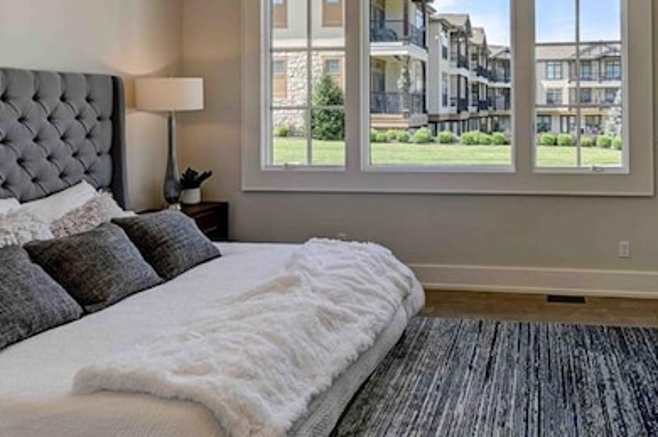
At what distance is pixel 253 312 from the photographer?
2.48 m

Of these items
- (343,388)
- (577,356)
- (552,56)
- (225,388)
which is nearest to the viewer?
(225,388)

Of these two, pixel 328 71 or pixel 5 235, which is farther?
pixel 328 71

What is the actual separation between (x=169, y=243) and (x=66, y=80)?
1.30 meters

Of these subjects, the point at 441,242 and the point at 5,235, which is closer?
the point at 5,235

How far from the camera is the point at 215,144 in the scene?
548cm

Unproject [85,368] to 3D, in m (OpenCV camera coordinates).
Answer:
(-0.68, 0.42, 1.98)

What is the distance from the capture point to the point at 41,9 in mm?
3836

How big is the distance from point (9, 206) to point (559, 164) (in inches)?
142

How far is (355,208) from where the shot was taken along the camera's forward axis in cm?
527

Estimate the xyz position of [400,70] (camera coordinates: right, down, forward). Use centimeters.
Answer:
(57, -117, 520)

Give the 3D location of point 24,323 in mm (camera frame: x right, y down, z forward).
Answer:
(-1040, 353, 2412)

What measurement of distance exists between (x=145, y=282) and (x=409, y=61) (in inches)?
117

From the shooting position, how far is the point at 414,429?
9.37 ft

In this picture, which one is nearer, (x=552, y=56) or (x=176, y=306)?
(x=176, y=306)

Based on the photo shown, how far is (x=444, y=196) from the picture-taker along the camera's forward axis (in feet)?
16.7

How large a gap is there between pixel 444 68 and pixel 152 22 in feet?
7.36

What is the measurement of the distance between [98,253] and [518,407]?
6.37ft

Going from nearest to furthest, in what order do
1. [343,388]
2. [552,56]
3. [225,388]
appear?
[225,388] → [343,388] → [552,56]

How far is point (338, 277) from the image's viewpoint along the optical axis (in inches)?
120

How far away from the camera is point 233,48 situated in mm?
5347

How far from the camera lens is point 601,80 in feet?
15.7

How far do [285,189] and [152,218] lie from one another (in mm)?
1981
